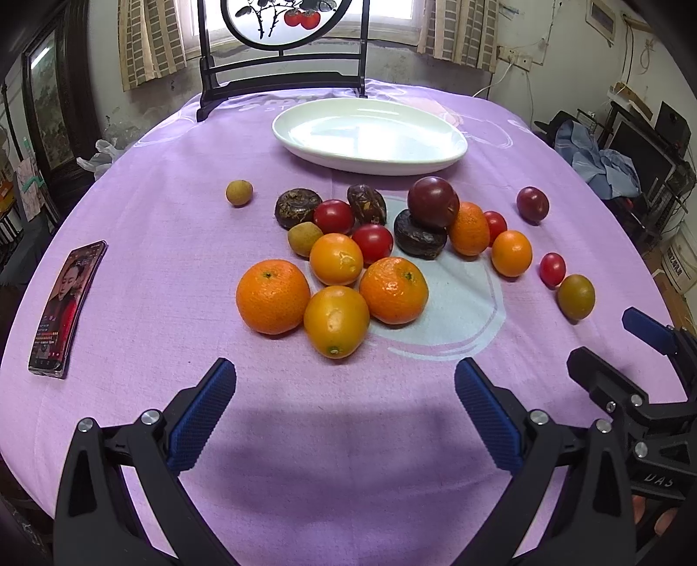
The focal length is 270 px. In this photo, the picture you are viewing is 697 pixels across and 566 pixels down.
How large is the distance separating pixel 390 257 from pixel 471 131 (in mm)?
399

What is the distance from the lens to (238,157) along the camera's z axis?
0.298 metres

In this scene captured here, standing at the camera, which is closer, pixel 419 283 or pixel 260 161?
pixel 419 283

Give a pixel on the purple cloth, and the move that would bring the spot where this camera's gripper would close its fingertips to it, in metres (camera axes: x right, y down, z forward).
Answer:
(348, 456), offset (0.003, 0.055, -0.009)

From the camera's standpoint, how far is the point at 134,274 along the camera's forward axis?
7.37 inches

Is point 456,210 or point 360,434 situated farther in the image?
point 456,210

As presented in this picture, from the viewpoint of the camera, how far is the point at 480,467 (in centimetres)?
11.3

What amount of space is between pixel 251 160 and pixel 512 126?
0.558m

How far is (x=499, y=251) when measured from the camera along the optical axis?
19.0 cm

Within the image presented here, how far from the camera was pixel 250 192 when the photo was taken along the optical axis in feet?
0.770

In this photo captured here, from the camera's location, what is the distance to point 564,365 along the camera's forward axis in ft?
0.487

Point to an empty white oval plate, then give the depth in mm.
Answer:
(370,135), 336 mm

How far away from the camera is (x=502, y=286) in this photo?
193 millimetres

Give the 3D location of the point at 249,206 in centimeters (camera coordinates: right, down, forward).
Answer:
(-9.2, -7.8, 24.0)

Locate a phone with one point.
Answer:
[65,309]

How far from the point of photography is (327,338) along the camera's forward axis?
0.447 ft

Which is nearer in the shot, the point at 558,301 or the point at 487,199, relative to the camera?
the point at 558,301

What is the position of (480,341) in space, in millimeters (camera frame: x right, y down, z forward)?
(93, 37, 164)

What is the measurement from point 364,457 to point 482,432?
0.070 metres

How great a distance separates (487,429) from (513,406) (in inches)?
0.52
